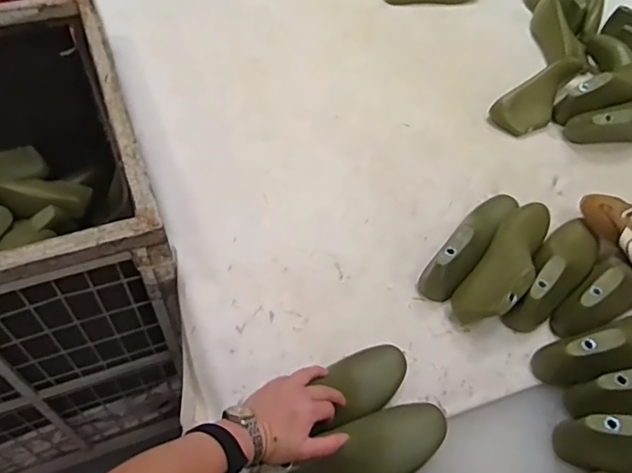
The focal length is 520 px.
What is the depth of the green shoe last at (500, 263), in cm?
78.3
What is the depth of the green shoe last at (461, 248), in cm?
81.0
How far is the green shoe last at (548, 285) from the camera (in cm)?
77.4
